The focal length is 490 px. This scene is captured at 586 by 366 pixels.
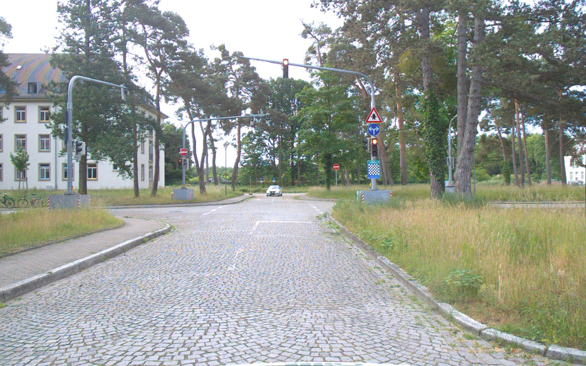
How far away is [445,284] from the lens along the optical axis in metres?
6.86

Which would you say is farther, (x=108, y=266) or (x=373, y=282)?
(x=108, y=266)

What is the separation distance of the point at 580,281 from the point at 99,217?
15.1 m

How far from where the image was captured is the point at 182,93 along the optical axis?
40737 millimetres

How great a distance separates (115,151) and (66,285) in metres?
27.8

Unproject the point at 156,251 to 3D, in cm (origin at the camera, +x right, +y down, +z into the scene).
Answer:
(-342, 165, 1194)

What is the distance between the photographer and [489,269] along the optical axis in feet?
22.6

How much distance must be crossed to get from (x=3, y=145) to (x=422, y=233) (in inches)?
2609

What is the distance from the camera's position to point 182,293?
22.4ft

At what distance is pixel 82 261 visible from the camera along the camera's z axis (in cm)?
980

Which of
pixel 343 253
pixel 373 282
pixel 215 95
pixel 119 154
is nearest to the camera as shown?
pixel 373 282

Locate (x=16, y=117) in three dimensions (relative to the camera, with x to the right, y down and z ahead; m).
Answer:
(-35.79, -7.61, 62.65)

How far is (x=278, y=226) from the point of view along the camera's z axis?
17.8 metres

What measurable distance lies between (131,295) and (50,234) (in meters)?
7.20

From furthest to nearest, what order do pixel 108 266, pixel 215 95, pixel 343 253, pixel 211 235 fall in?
pixel 215 95
pixel 211 235
pixel 343 253
pixel 108 266

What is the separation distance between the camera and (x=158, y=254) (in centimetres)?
1123

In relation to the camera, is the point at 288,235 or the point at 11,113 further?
the point at 11,113

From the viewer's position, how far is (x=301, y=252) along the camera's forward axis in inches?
435

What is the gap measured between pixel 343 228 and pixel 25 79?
64006 mm

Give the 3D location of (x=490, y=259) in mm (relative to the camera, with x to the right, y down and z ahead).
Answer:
(2810, 1111, 7197)

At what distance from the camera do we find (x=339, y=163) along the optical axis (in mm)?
53868

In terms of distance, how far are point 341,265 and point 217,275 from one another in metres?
2.61

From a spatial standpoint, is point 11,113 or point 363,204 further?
point 11,113
